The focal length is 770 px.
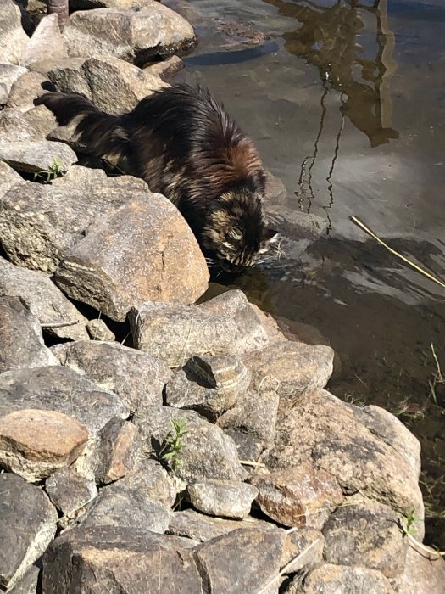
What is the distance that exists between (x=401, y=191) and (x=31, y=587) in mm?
4820

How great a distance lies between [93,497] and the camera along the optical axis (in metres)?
2.99

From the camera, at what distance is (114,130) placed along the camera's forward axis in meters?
6.30

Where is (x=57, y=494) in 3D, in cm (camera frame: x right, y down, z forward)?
(-63, 75, 292)

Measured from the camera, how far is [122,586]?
8.18 ft

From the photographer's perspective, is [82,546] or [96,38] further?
[96,38]

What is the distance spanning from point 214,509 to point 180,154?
140 inches

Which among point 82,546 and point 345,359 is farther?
point 345,359

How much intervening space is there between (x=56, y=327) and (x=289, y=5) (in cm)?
746

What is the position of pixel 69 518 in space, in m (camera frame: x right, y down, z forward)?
(-0.57, 0.83, 2.90)

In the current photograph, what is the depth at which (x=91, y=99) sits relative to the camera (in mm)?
6848

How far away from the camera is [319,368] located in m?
4.13

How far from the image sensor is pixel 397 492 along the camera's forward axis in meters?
3.46

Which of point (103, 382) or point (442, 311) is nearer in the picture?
point (103, 382)

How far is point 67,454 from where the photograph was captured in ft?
9.74

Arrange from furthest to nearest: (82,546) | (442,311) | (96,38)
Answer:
(96,38)
(442,311)
(82,546)

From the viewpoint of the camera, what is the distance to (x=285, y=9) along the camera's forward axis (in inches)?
398

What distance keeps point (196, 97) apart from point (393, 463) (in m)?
3.66

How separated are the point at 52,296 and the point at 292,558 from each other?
6.37ft

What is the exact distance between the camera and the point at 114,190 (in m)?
5.39

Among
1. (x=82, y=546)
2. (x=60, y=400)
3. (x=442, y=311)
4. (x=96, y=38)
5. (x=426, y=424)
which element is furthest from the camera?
(x=96, y=38)

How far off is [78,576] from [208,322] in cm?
188

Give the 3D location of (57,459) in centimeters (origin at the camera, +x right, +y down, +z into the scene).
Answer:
(-63, 62, 296)
